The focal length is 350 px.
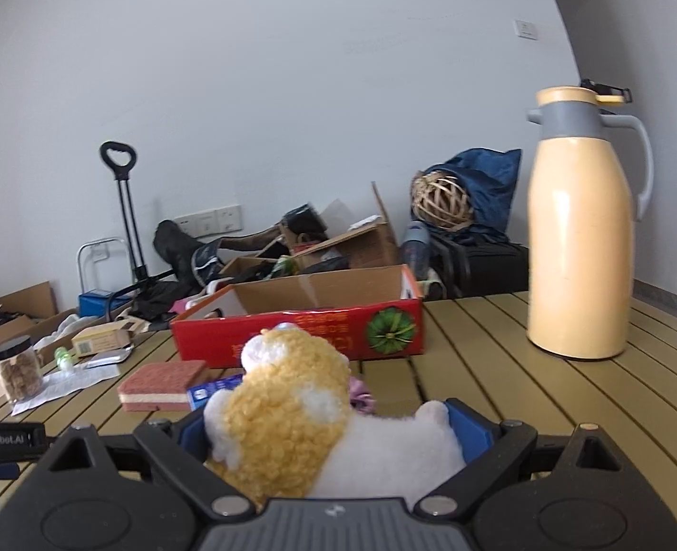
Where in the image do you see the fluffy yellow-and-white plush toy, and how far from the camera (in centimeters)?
[288,404], 10.7 centimeters

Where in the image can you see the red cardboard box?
(327, 322)

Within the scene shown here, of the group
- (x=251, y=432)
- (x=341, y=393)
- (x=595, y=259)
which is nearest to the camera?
(x=251, y=432)

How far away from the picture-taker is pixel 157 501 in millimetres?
48

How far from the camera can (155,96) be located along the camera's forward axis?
1125mm

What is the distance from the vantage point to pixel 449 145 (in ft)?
3.751

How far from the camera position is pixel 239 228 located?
121.3 cm

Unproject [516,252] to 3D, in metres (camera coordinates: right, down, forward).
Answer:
(0.456, -0.070, 0.828)

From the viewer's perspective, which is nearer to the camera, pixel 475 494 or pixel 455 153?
pixel 475 494

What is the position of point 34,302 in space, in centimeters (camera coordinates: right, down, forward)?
(-144.8, 7.3, 122.0)

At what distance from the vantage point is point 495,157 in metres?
0.974

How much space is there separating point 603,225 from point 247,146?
3.690ft

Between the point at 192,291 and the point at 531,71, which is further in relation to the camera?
the point at 531,71

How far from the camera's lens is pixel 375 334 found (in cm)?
41.4

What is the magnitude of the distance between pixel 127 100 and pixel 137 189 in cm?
39.8

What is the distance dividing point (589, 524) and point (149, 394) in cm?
40.8

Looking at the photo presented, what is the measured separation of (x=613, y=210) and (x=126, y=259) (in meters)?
1.466

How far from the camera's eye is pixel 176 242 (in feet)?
3.657

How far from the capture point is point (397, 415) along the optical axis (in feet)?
0.986
